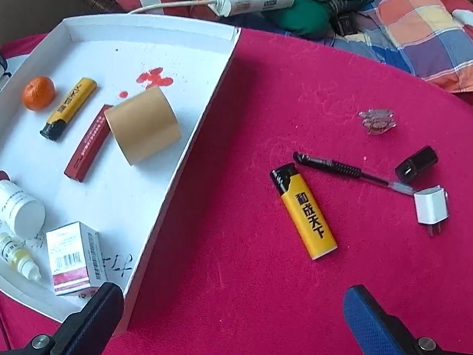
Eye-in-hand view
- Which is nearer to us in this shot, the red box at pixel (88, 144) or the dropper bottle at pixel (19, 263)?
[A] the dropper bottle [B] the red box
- A
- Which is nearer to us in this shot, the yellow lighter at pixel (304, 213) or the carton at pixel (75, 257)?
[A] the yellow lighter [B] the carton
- B
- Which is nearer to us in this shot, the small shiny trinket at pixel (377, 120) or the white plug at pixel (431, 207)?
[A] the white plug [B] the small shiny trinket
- A
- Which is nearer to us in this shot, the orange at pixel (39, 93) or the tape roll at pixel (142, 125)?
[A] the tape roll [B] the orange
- A
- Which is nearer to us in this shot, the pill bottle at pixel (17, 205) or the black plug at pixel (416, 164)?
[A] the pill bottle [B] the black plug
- A
